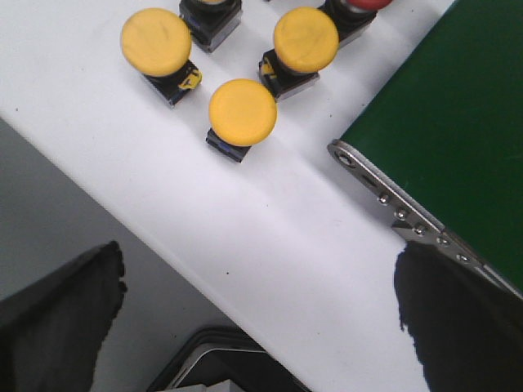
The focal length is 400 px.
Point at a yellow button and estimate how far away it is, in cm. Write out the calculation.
Location: (157, 42)
Edges: (131, 16), (180, 66)
Size in pixels = sqrt((180 - 131)**2 + (66 - 16)**2) = 70 px
Physical size ~ 3.7 cm
Depth = focal length * physical size / size in pixels = 400 * 3.7 / 70 = 21.1 cm
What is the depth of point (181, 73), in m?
0.255
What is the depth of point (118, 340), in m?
1.041
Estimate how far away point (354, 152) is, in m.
0.230
